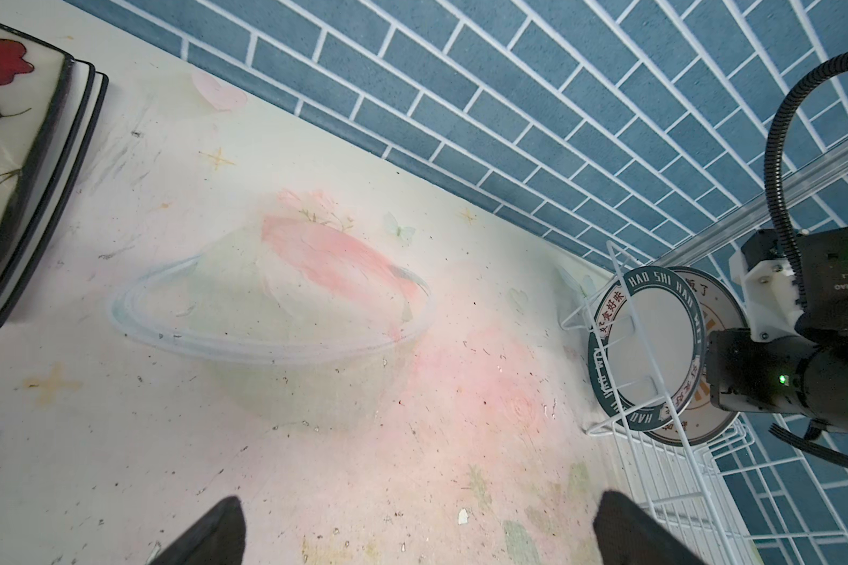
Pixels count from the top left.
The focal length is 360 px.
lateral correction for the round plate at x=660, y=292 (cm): right 28.3
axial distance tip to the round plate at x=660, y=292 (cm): 31.1
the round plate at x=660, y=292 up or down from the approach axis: down
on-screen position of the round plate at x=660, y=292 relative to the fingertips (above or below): above
